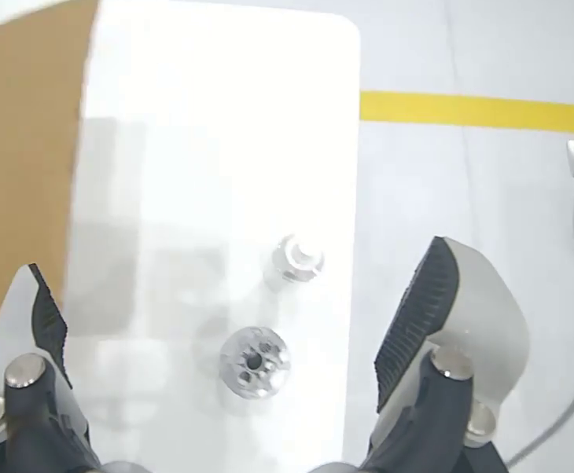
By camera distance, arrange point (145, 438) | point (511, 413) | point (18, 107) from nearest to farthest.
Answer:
point (18, 107) → point (145, 438) → point (511, 413)

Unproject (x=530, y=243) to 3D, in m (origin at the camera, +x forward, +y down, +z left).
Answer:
(1.077, 0.028, -0.644)

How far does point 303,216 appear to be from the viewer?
0.404 meters

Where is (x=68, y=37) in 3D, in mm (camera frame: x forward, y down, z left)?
(221, -123, 138)

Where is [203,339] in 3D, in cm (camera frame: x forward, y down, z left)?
(36.6, 10.5, 8.3)

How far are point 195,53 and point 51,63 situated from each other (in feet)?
0.779

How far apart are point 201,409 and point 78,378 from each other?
0.121 meters

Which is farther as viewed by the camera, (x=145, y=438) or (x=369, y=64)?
(x=369, y=64)

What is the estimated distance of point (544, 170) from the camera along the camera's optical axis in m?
1.144

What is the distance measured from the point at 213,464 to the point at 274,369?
0.114 meters

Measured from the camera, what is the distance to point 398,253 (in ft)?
3.397

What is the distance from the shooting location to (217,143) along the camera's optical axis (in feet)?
1.349

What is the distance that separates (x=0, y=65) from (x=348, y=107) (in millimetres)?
334

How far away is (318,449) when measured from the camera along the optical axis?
35.6 cm

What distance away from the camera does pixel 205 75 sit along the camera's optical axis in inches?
16.82

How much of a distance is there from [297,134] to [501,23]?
4.103 ft

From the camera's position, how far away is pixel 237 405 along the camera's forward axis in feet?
1.169

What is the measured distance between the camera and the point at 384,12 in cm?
124.5

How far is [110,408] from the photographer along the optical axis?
343mm

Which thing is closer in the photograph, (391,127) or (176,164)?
(176,164)

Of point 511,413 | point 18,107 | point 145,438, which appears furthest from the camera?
point 511,413

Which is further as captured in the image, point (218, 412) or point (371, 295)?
point (371, 295)

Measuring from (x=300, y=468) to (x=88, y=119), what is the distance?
415 millimetres
